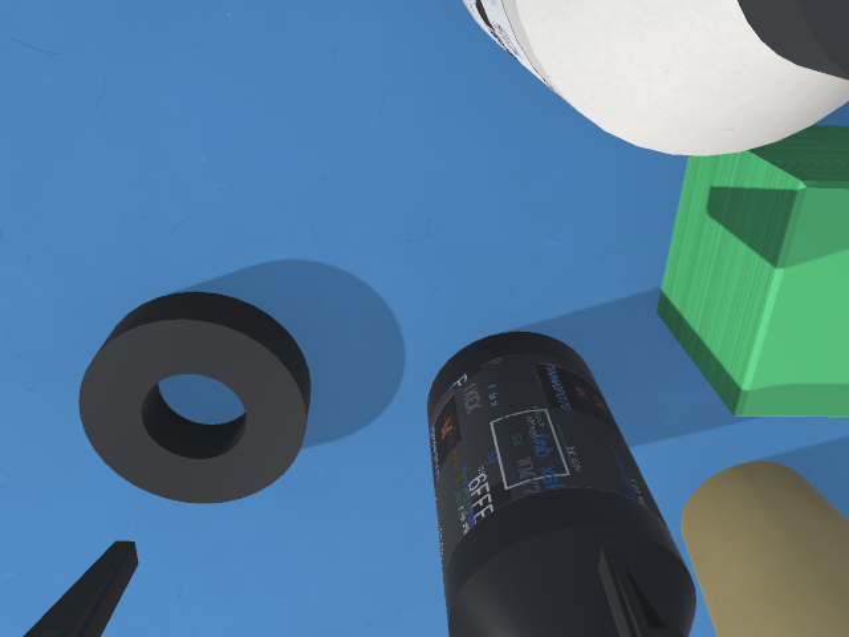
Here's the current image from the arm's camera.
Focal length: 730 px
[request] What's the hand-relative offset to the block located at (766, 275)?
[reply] Right by 0.092 meters; up by 0.044 meters; forward by 0.045 meters.
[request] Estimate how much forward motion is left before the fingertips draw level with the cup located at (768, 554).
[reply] 0.068 meters.
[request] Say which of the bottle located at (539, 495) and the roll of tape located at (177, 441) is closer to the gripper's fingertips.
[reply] The bottle.
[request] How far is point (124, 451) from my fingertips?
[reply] 0.120 meters.
